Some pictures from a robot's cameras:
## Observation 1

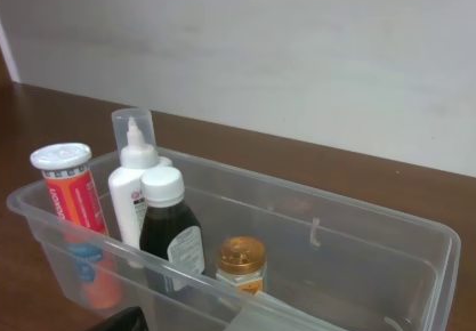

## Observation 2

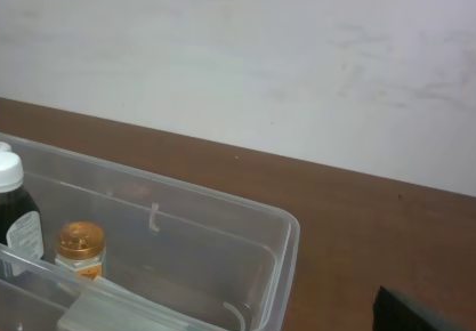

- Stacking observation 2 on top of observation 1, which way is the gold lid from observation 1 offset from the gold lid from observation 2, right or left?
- Right.
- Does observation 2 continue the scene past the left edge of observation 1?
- No.
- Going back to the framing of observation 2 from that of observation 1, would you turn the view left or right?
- Right.
